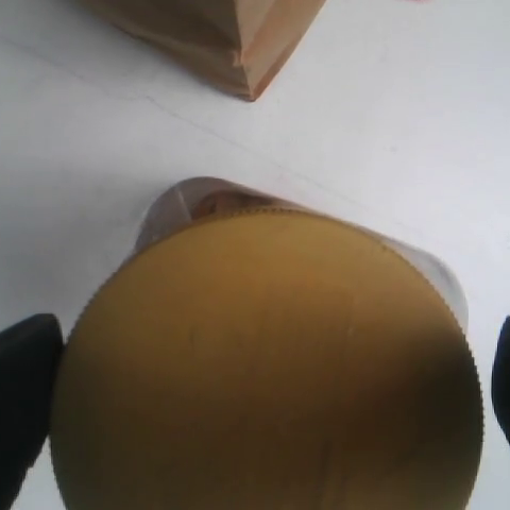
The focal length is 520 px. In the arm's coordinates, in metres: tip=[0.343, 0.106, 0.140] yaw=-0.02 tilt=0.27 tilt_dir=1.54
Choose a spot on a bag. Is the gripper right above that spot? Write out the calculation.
Bag: pixel (236, 43)
Going straight down, the gripper lands at: (278, 380)
Error right in the image ≈ -0.014 m
Error up in the image ≈ 0.090 m
Image right, in the arm's axes = (cos(yaw), sin(yaw)) = (cos(-0.02), sin(-0.02)) = (1.000, -0.020)
Image up, in the arm's axes = (-sin(yaw), cos(yaw)) = (0.020, 1.000)
Move = error right · image right + error up · image up = -0.014 · (1.000, -0.020) + 0.090 · (0.020, 1.000) = (-0.012, 0.090) m
New position = tip + move = (0.343, 0.106) + (-0.012, 0.090) = (0.331, 0.196) m
Length of the move = √((-0.012)² + 0.090²) = 0.091 m
Lined up (within 0.02 m)? 0.091 ≥ 0.02, so no
